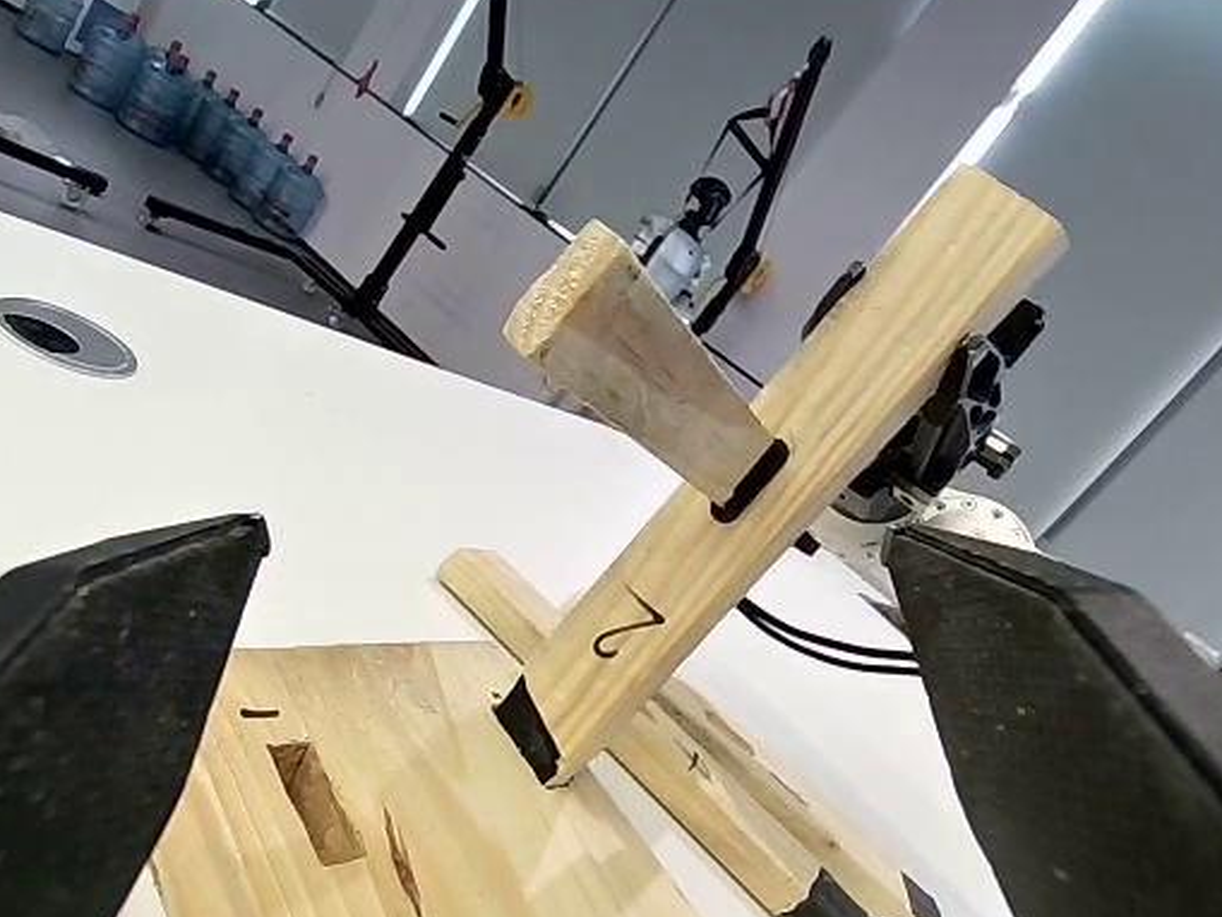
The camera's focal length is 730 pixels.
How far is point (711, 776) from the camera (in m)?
0.332
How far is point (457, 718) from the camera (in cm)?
23.9
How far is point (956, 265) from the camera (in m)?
0.217
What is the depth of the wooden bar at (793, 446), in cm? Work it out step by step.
True span ≈ 23.0 cm
Edges: (518, 749), (1019, 198)
Apparent span = √((1019 - 518)² + (749 - 198)²) = 745 px
Distance from the camera = focal length × true span / apparent span = 730 × 23.0 / 745 = 22.5 cm
